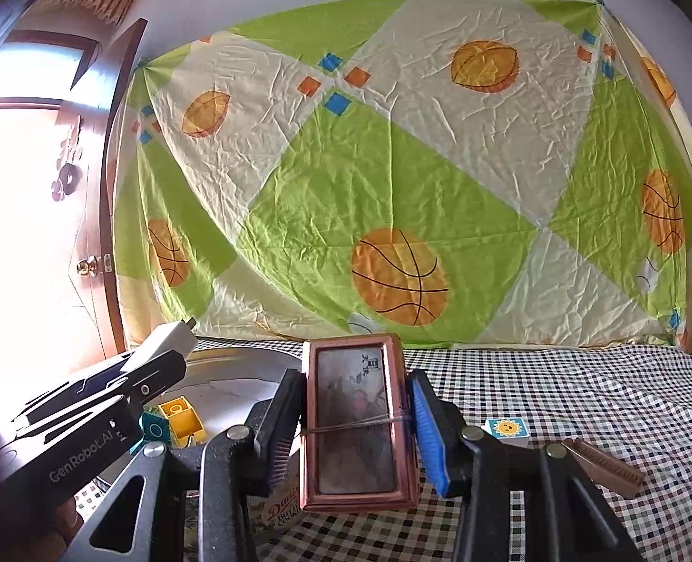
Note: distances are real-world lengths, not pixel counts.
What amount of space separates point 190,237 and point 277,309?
26.0 centimetres

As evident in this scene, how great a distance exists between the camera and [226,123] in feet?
1.65

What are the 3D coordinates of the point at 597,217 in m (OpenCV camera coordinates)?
(0.418, -0.116, 0.346)

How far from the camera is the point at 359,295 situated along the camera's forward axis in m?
0.48

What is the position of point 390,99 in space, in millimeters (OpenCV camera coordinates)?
(72, -306, 418)

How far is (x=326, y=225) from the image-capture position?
0.48 meters

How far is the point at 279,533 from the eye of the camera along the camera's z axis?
0.14 meters

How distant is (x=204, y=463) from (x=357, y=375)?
0.07m

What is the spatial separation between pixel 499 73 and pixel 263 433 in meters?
0.57

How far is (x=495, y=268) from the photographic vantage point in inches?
16.34

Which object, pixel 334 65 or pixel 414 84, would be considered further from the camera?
pixel 334 65

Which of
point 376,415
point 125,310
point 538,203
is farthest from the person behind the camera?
point 125,310

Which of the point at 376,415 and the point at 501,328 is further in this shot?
the point at 501,328

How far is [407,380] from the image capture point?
0.359ft

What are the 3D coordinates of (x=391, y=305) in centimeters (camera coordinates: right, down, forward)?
(7.4, 3.9, 47.2)

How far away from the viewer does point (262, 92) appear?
0.47 m

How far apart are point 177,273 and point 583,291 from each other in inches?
31.92

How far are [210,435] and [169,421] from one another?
0.186 feet

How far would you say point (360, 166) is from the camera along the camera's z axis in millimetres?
448

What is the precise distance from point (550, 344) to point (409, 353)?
0.848 ft

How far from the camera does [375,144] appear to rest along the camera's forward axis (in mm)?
437

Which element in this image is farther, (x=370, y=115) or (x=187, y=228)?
(x=187, y=228)

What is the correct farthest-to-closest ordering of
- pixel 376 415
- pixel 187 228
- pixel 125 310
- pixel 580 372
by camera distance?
pixel 125 310
pixel 187 228
pixel 580 372
pixel 376 415
